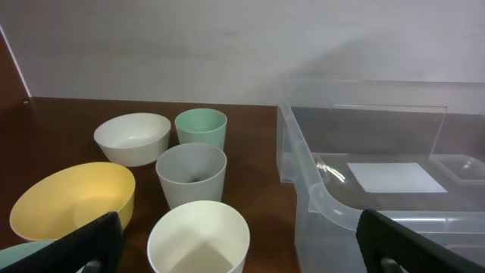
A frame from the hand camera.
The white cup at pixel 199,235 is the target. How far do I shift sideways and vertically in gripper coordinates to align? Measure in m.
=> The gripper should go 0.041 m to the left and 0.113 m down.
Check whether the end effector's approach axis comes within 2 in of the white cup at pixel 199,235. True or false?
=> false
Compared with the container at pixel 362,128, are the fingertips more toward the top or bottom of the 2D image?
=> The fingertips are nearer the bottom of the 2D image than the container at pixel 362,128.
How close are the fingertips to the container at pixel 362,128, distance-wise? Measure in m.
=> 0.381 m from the fingertips.
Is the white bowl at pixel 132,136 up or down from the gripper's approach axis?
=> The gripper should go down.
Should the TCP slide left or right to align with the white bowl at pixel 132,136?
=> Pretty sure it's left.
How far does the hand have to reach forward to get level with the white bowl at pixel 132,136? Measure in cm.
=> 33.5 cm in the pointing direction.
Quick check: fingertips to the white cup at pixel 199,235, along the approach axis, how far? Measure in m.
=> Roughly 0.096 m ahead of the tips.
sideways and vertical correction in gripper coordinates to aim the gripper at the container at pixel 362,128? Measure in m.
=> The sideways and vertical offset from the gripper's axis to the container at pixel 362,128 is 0.201 m to the right and 0.098 m down.
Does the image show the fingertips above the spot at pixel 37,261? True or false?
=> True.
